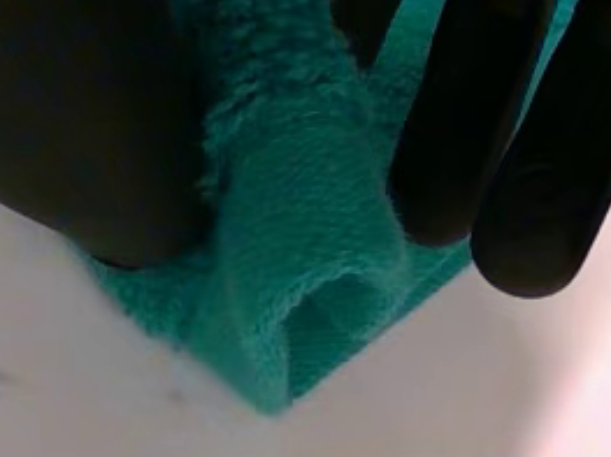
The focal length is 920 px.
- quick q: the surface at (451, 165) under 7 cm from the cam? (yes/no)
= No.
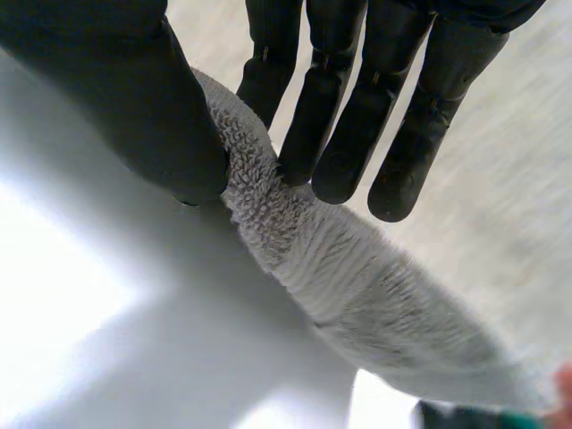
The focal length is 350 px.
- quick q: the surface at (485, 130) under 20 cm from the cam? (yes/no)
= No.
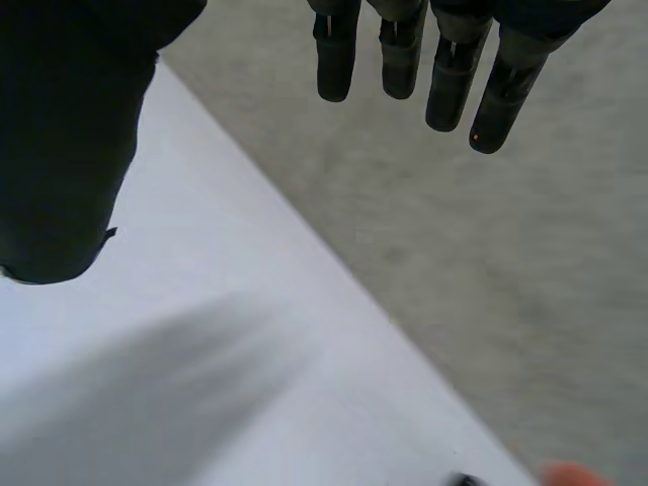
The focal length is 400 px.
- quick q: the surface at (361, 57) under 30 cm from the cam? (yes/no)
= No.
